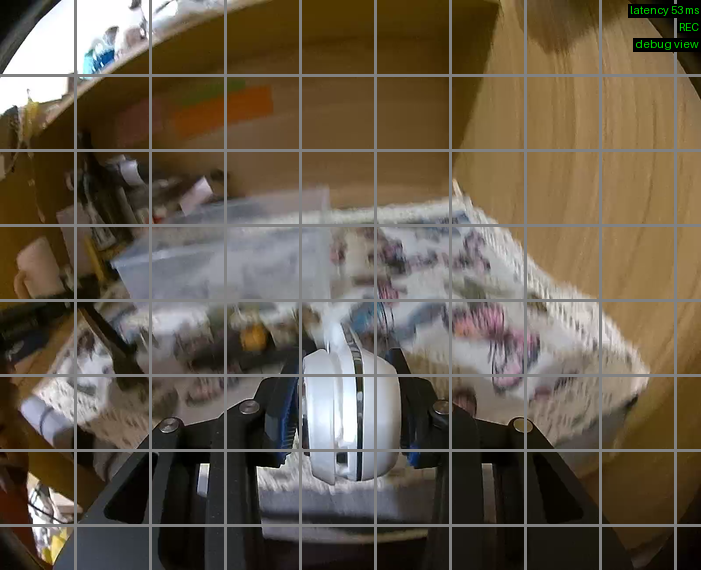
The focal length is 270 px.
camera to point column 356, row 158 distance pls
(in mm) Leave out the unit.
447
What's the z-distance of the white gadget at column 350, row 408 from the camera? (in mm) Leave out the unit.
76
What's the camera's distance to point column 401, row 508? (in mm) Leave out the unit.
105
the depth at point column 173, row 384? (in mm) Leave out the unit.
183
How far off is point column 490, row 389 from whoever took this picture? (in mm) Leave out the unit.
161
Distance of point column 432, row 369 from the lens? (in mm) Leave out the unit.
173
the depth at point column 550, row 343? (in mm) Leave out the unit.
170
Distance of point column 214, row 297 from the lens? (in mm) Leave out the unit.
259
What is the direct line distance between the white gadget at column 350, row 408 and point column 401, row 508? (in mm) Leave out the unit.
89
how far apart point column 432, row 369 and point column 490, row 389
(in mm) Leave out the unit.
46
